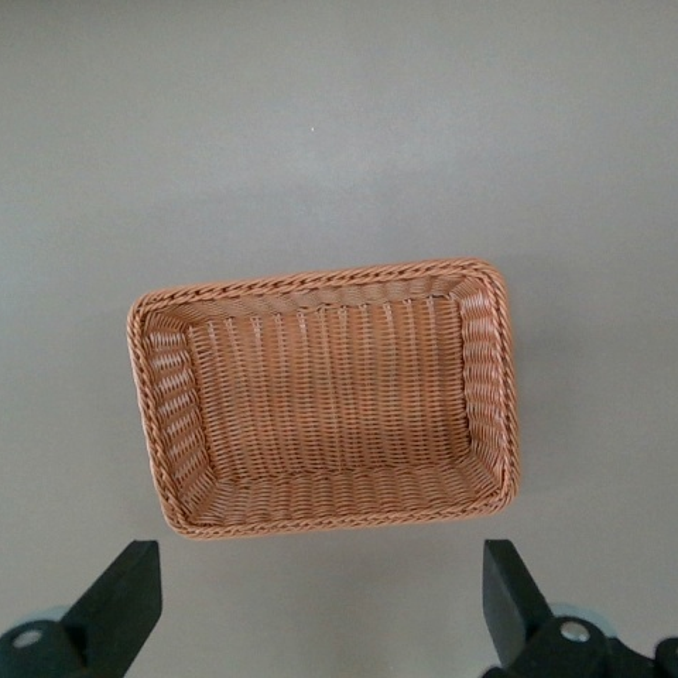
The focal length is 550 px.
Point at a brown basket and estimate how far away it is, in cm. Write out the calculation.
Pixel: (339, 399)
Opposite edges: (143, 418), (512, 383)
Span in the image = √((512 - 143)² + (418 - 383)²) = 371 px
True span ≈ 34.0 cm
Depth = focal length × true span / span in the image = 550 × 34.0 / 371 = 50.4 cm
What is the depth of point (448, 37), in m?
0.503
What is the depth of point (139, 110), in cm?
51.9
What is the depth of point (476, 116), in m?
0.514
